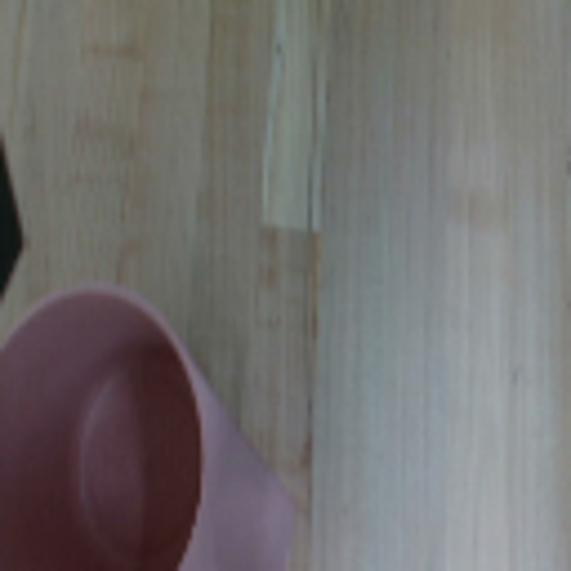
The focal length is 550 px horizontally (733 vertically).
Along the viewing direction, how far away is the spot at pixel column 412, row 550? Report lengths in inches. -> 10.6 inches.
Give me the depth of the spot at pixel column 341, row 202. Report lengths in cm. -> 29.4 centimetres.
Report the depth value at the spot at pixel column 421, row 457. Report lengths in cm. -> 27.6 centimetres.
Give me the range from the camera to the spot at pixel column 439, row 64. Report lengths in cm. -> 30.6 centimetres.
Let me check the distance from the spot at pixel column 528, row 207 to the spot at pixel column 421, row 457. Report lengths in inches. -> 4.5 inches.
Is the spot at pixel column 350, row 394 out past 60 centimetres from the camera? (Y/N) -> N.
